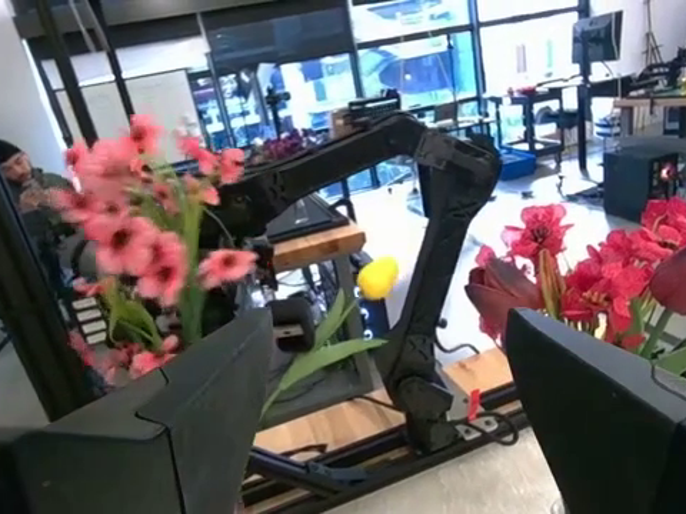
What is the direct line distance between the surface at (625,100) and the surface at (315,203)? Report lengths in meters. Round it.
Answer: 2.7 m.
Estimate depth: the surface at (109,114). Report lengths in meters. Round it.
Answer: 3.5 m.
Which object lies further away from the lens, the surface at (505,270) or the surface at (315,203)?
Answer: The surface at (315,203).
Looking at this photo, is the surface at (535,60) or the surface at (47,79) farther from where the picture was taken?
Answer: The surface at (535,60).
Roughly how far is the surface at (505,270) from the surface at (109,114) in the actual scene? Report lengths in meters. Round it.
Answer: 3.9 m.
